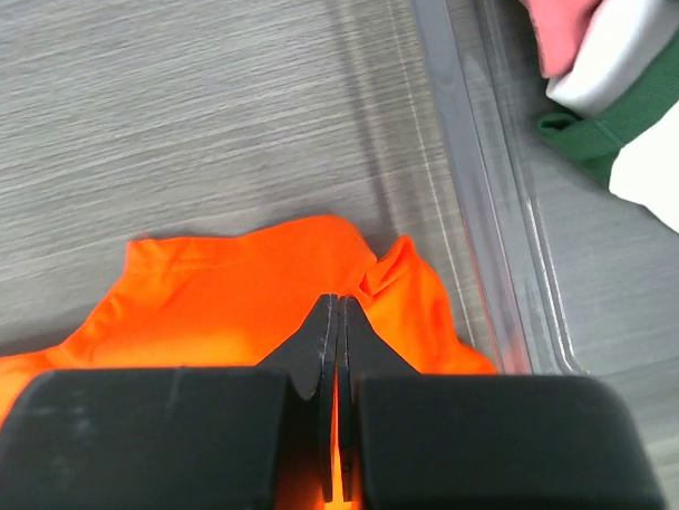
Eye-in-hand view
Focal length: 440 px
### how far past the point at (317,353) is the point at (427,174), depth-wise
roughly 6.1 in

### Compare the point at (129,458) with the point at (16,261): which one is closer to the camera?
the point at (129,458)

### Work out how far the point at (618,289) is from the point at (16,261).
roughly 13.8 in

